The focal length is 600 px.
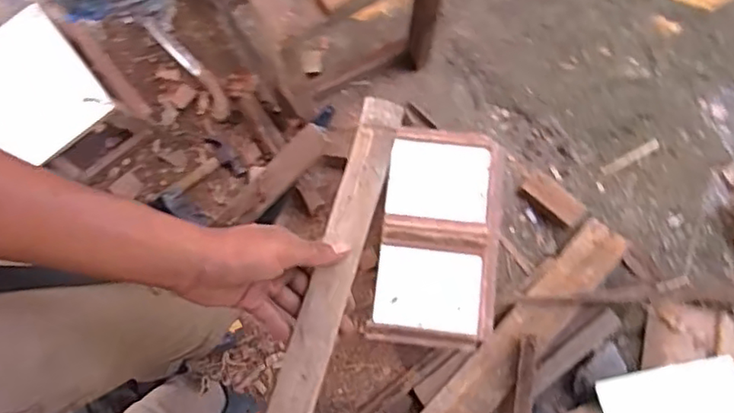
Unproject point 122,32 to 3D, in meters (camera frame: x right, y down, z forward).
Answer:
(-0.599, -0.427, 1.460)

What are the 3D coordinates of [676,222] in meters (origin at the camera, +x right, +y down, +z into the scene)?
(0.705, 0.036, 1.377)

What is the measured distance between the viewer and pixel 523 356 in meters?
1.21

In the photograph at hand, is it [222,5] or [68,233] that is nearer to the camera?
[68,233]

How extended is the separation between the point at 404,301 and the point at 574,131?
2.236 ft

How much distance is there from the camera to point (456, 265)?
1048 mm

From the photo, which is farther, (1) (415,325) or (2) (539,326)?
(2) (539,326)

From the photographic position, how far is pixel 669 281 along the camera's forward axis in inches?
52.41

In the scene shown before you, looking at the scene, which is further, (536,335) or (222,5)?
(222,5)

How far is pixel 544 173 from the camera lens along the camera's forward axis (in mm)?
1399

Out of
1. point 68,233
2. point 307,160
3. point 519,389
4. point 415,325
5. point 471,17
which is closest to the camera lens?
point 68,233

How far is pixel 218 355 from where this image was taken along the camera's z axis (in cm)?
129.7

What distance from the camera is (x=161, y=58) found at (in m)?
1.44

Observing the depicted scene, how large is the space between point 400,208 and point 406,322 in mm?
196

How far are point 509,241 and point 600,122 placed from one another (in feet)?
1.26

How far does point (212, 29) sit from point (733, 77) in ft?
4.18

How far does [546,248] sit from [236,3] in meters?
0.93

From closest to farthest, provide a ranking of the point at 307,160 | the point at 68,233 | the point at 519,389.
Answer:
the point at 68,233, the point at 519,389, the point at 307,160

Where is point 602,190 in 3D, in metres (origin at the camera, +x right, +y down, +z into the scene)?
(0.541, -0.037, 1.385)

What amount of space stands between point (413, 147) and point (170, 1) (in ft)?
2.60

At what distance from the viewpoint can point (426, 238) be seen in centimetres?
102.4

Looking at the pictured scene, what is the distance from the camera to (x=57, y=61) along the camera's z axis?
1.22 m

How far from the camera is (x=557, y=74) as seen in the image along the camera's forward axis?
4.770 feet
